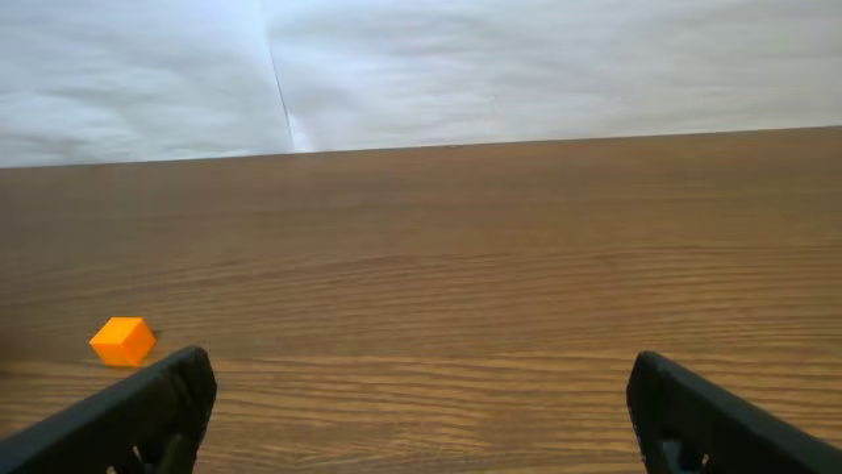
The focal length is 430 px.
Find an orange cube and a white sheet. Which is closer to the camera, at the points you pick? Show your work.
Orange cube: at (124, 340), depth ≈ 32.2 cm
White sheet: at (138, 78), depth ≈ 60.0 cm
Comparison: 32.2 < 60.0
Closer to the camera: orange cube
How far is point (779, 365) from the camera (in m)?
0.288
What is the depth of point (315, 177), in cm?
57.6
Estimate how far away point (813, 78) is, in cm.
55.6
